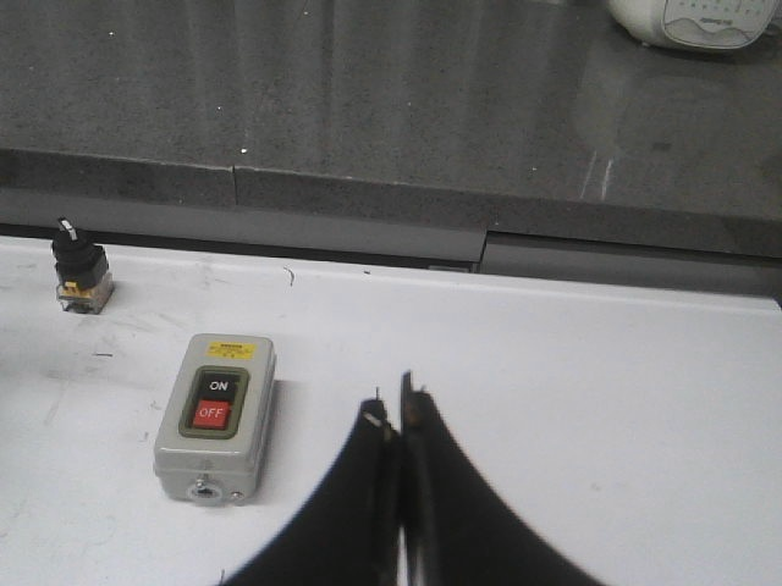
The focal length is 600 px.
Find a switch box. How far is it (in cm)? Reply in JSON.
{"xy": [210, 440], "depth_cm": 34.7}
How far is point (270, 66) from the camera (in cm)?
67.0
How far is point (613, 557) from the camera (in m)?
0.370
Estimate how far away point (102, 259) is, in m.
0.473
